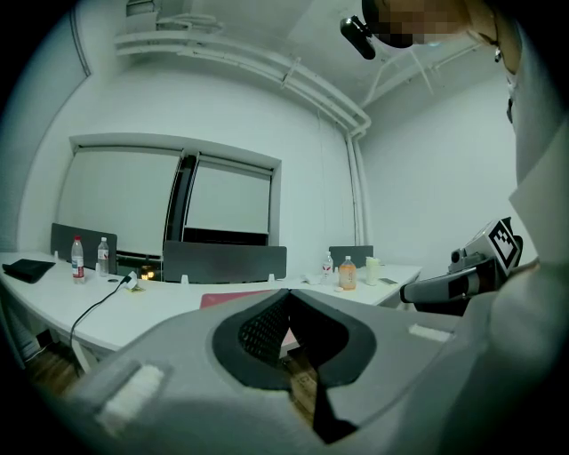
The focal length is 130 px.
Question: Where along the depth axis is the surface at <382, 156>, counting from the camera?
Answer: Roughly 1489 millimeters from the viewpoint.

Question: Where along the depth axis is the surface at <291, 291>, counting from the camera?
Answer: Roughly 106 millimeters from the viewpoint.

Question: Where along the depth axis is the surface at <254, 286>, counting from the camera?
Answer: Roughly 763 millimeters from the viewpoint.

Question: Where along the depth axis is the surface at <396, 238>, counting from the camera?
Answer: Roughly 1315 millimeters from the viewpoint.

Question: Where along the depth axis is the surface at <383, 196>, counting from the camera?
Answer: Roughly 1496 millimeters from the viewpoint.

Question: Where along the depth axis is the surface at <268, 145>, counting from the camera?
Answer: Roughly 1084 millimeters from the viewpoint.

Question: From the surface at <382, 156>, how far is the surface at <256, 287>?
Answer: approx 2132 millimeters

